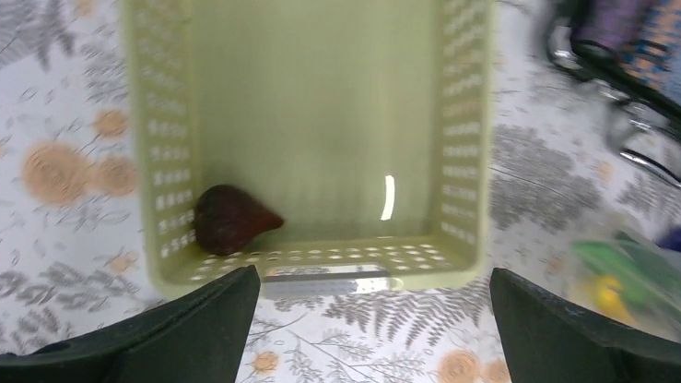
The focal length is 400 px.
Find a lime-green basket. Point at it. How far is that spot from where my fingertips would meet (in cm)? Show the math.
Where the fingertips would meet: pixel (373, 275), depth: about 14.9 cm
Lime-green basket: pixel (462, 138), depth: about 28.6 cm
Ahead = object depth - fingertip depth = 28.6 - 14.9 = 13.7 cm
Right of the fingertips: about 6.2 cm
Down from the fingertips: about -8.1 cm
Straight-line distance = sqrt(ahead^2 + right^2 + down^2) = sqrt(13.7^2 + 6.2^2 + (-8.1)^2) = 17.1 cm
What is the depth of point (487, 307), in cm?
36.1
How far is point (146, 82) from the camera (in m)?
0.22
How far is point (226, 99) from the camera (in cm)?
29.6
